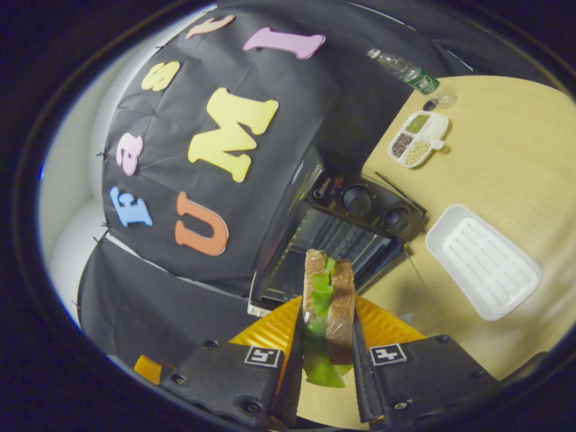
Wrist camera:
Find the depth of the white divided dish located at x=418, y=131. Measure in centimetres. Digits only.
29.9

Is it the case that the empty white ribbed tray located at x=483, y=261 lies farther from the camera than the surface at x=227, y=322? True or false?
false

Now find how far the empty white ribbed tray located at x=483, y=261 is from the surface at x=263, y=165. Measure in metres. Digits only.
0.647

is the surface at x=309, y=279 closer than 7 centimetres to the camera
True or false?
false

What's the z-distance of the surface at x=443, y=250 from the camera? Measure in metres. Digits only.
0.193

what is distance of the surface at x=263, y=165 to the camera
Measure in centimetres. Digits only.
63.3

